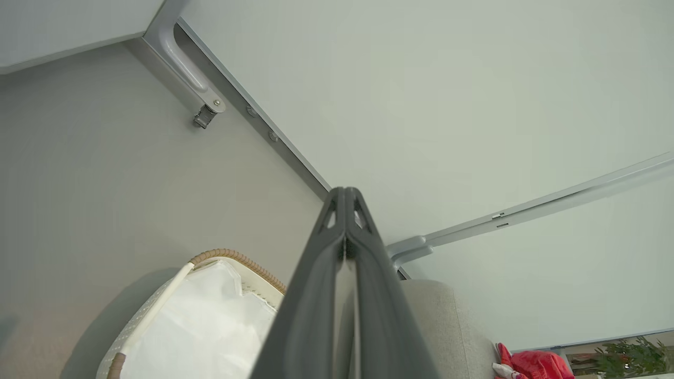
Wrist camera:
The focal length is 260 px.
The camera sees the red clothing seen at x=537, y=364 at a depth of 524 mm.
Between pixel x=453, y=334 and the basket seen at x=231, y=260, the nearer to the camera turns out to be the basket seen at x=231, y=260.
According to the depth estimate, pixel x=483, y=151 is 673 mm from the camera.
